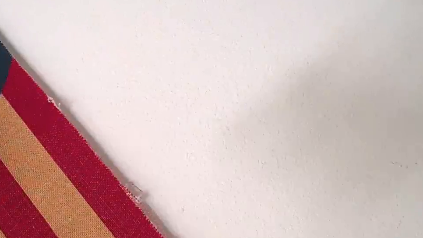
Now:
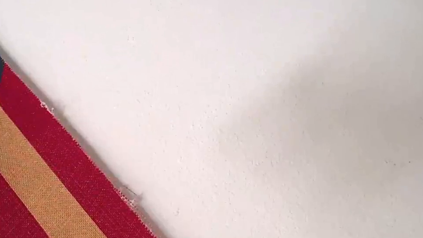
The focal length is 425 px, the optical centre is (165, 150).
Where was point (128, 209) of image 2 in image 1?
[133, 205]
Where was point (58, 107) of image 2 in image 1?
[65, 102]
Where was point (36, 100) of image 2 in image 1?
[43, 95]
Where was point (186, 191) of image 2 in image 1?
[191, 189]
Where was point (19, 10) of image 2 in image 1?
[28, 5]
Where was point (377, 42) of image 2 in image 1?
[386, 43]
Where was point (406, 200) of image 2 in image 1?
[412, 201]
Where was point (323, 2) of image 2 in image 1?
[332, 2]
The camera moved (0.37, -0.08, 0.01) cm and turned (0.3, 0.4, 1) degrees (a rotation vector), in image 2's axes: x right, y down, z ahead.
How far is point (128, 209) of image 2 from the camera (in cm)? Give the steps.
Match in image 1: (133, 205)
Lens distortion: small
Corrected for the turn = (133, 205) rotated by (-0.3, -0.4, -1) degrees = (131, 208)
Disparity in x = 131 − 128 = 3 px, too small to triangulate
Depth by eye ≈ 47.4 cm
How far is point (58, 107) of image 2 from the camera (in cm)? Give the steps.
Match in image 1: (65, 102)
Lens distortion: small
Corrected for the turn = (65, 102) rotated by (-0.3, -0.4, -1) degrees = (61, 106)
Disparity in x = 61 − 58 = 3 px, too small to triangulate
Depth by eye ≈ 53.2 cm
